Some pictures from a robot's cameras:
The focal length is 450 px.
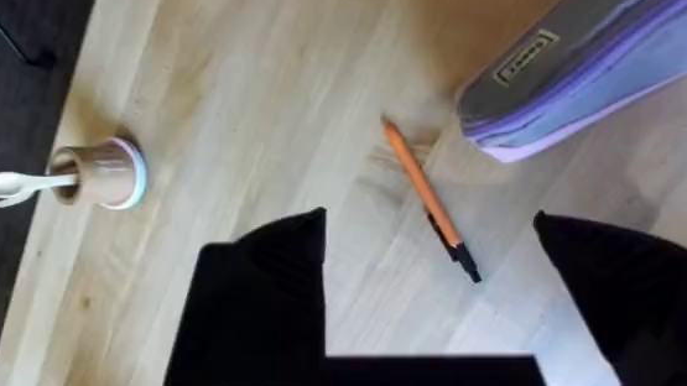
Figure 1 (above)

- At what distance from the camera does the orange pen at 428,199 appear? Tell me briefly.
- Depth: 36.9 cm.
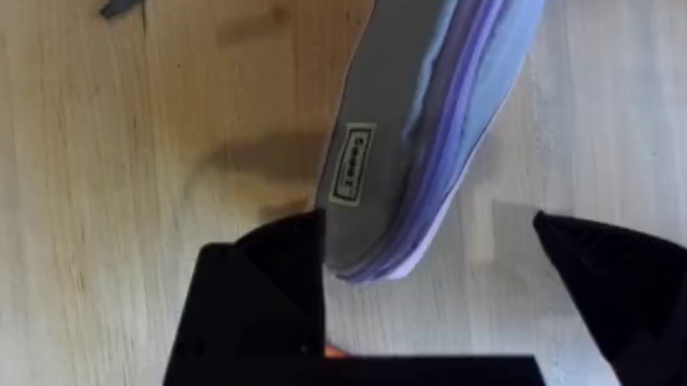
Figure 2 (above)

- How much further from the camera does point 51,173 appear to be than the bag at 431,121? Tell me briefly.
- Approximately 9.0 cm.
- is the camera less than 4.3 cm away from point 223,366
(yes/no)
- No.
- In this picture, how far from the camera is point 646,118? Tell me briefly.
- Looks like 26.7 cm.
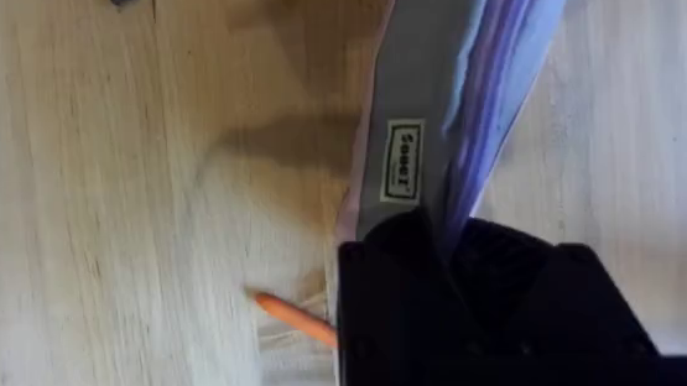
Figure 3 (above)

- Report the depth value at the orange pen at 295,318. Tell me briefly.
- 27.2 cm.
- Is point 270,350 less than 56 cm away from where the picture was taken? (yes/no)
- Yes.
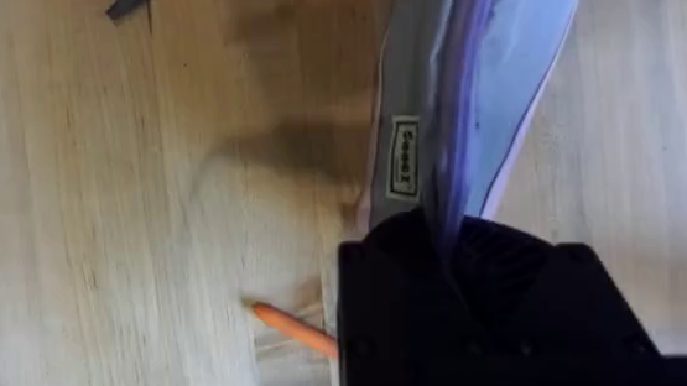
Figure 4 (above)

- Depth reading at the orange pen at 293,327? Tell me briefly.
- 27.3 cm.
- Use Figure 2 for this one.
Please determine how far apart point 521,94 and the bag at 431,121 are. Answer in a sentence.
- I'd say 10.8 cm.
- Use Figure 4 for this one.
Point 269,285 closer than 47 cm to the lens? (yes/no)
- Yes.
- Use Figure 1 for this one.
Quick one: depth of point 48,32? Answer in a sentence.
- It's roughly 145.4 cm from the lens.
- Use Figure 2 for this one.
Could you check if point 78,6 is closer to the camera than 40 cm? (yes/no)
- Yes.
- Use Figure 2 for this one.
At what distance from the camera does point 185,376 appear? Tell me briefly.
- Roughly 9.8 cm.
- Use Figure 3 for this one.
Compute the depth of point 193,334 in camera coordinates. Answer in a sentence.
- I'd estimate 28.2 cm.
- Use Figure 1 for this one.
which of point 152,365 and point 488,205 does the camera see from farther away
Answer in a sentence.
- Point 152,365 is the more distant one.
